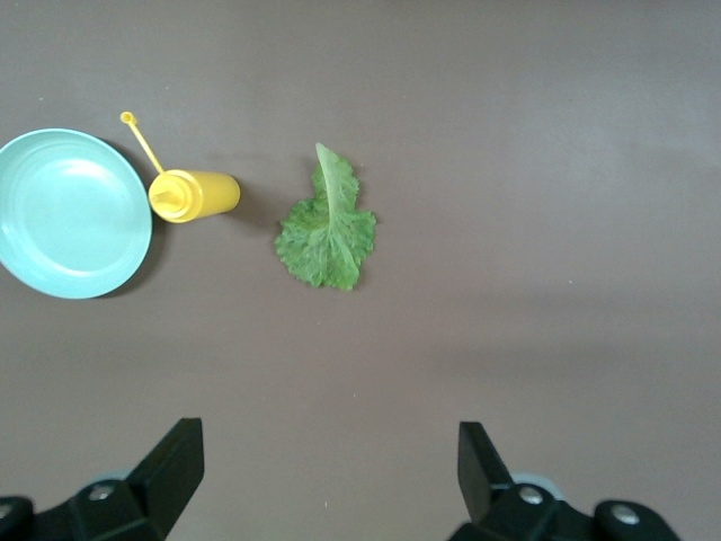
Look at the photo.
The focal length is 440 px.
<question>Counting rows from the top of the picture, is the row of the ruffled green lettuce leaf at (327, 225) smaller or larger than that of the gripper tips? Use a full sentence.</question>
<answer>The row number is smaller for the ruffled green lettuce leaf at (327, 225).</answer>
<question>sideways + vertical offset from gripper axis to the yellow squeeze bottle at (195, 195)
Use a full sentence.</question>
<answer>The gripper should go 139 mm to the left and 102 mm up.</answer>
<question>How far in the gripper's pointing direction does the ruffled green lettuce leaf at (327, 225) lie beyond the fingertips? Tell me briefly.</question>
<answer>366 mm.</answer>
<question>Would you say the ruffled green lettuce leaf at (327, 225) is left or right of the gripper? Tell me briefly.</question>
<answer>Confirmed: left.</answer>
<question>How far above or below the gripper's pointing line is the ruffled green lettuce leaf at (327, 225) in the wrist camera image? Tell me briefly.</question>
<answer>It's 73 mm up.</answer>
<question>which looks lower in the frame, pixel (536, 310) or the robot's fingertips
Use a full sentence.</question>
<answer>The robot's fingertips are lower in the frame.</answer>
